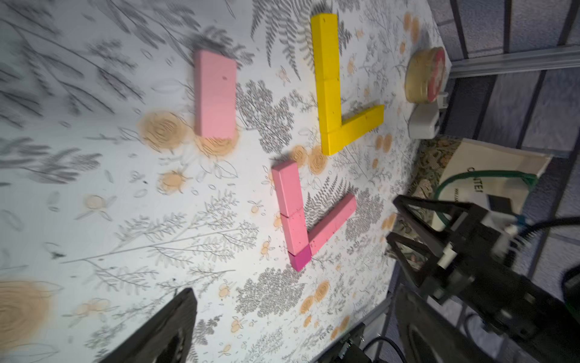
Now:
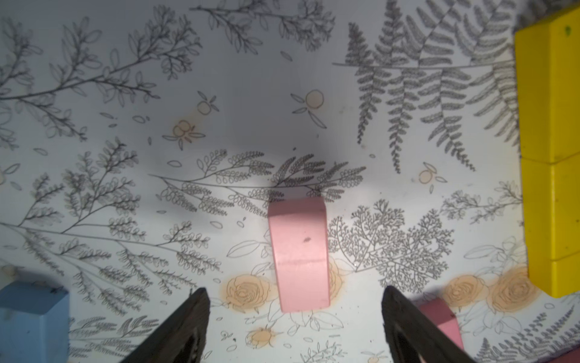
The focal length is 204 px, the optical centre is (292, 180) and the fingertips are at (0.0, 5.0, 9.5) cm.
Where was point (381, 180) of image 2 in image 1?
[261, 67]
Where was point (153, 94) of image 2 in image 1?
out of view
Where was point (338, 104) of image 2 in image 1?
[242, 7]
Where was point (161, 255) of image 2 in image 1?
[77, 65]
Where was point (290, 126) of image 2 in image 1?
[215, 5]
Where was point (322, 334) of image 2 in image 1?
[223, 182]
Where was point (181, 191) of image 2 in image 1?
[117, 8]
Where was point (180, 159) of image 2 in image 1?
out of view
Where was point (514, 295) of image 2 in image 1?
[318, 163]
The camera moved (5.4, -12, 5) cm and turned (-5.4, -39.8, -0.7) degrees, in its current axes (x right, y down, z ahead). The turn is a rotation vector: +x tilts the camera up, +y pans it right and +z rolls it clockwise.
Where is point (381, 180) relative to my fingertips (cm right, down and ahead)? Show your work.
Same point in image 1: (261, 67)
Lens distortion: small, but non-square pixels can throw off triangulation
Depth by eye ≈ 11.1 cm
Right of the camera = (x - centre x) * depth / focal length = (381 - 292) * 11.1 / 204 = 4.8 cm
Down from the camera = (y - centre y) * depth / focal length = (180 - 180) * 11.1 / 204 = 0.0 cm
From the fingertips = (right, down, depth) - fingertips = (4.8, 0.0, 11.1) - (0.0, 5.0, 9.5) = (4.8, -5.0, 1.6) cm
Between the fingers? no
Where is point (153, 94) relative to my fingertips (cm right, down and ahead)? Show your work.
Same point in image 1: out of view, so can't triangulate
Depth by eye ≈ 9.2 cm
Right of the camera ≈ -6.3 cm
Down from the camera ≈ -3.6 cm
From the fingertips = (right, down, depth) - fingertips = (-6.3, -3.6, 9.2) - (0.0, 5.0, 9.5) = (-6.3, -8.6, -0.3) cm
Between the fingers? no
